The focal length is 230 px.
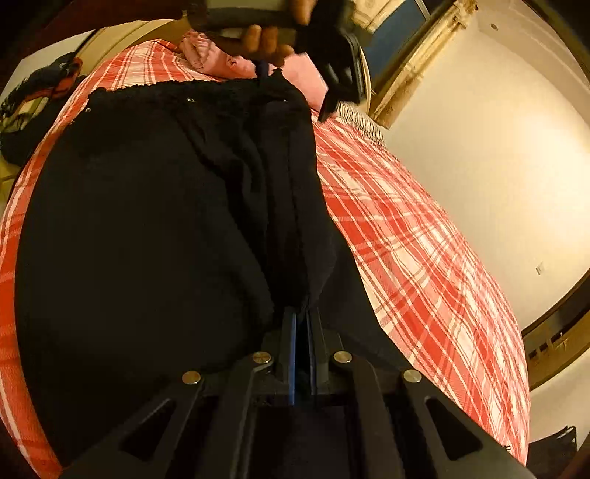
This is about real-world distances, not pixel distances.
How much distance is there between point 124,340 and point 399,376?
115mm

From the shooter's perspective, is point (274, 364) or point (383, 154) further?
point (383, 154)

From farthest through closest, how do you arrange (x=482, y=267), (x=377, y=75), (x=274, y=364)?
(x=377, y=75), (x=482, y=267), (x=274, y=364)

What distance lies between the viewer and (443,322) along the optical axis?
0.845 ft

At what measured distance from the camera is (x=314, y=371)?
0.07 m

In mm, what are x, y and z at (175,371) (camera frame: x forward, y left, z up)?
(81, 55, -53)

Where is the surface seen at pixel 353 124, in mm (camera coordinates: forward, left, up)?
(1007, -288, 665)

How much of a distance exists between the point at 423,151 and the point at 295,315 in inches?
78.89

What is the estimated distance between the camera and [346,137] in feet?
2.25

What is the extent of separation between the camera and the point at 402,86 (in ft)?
4.31

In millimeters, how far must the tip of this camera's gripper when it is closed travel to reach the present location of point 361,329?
58

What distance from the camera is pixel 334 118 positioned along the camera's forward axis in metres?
0.85

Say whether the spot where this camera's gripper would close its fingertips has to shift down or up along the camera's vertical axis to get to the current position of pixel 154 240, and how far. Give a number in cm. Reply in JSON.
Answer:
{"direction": "up", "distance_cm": 4.4}

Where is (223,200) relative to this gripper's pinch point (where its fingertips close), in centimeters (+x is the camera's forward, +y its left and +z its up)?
(3.7, 5.8, 7.7)

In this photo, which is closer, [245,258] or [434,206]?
[245,258]

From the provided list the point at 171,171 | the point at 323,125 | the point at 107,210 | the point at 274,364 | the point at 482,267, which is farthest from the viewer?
the point at 482,267

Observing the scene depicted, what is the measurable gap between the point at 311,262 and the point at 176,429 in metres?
0.12

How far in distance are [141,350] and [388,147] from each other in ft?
6.67

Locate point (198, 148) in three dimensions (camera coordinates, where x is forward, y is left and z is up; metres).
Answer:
(0.181, 0.093, 0.098)

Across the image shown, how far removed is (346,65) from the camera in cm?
17.1

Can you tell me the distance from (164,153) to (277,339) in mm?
173

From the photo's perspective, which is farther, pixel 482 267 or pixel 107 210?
pixel 482 267

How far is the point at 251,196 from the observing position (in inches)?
6.72

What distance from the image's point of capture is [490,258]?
156.7 centimetres

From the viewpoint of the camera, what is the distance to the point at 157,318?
3.63 inches

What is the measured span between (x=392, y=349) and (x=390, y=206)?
34.4 cm

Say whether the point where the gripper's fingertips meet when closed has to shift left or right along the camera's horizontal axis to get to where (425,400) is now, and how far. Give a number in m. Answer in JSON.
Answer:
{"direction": "right", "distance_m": 0.039}
